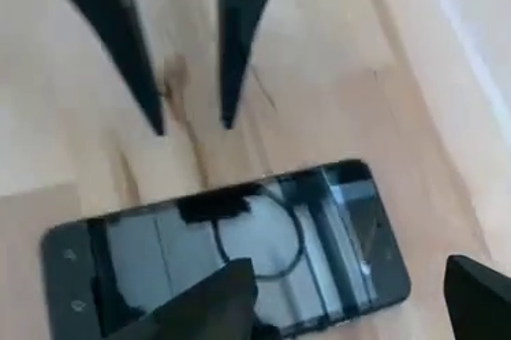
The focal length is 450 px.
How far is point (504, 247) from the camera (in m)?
0.221
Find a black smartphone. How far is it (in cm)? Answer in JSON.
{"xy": [299, 221], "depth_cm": 20.4}
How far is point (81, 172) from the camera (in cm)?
20.3
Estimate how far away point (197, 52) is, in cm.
23.4
